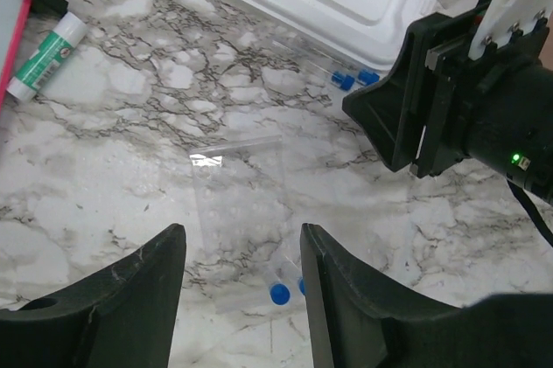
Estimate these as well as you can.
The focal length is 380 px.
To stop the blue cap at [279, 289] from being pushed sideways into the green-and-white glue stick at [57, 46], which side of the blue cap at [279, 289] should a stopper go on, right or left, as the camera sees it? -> Left.
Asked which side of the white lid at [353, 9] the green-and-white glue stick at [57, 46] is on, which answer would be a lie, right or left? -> Right.
